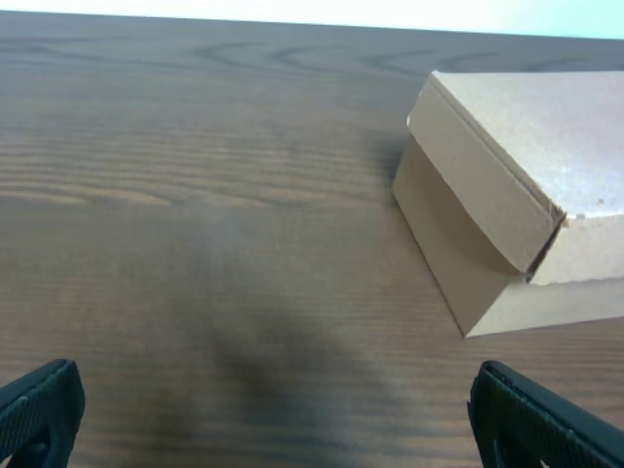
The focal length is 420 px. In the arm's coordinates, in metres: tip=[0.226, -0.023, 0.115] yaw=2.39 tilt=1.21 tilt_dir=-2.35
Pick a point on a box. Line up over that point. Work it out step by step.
Box: at (540, 180)
Going straight down, the gripper lands: below the picture
Error right in the picture ≈ 0.125 m
Error up in the picture ≈ 0.110 m
Picture right, in the arm's axes = (cos(yaw), sin(yaw)) = (cos(2.39), sin(2.39)) = (-0.731, 0.683)
Picture up, in the arm's axes = (-sin(yaw), cos(yaw)) = (-0.683, -0.731)
Move = error right × picture right + error up × picture up = 0.125 × (-0.731, 0.683) + 0.110 × (-0.683, -0.731) = (-0.167, 0.005) m
Target = tip + move = (0.226, -0.023) + (-0.167, 0.005) = (0.059, -0.018) m
Distance to move = √((-0.167)² + 0.005²) = 0.167 m
Lined up already (within 0.02 m)? 0.167 ≥ 0.02, so no
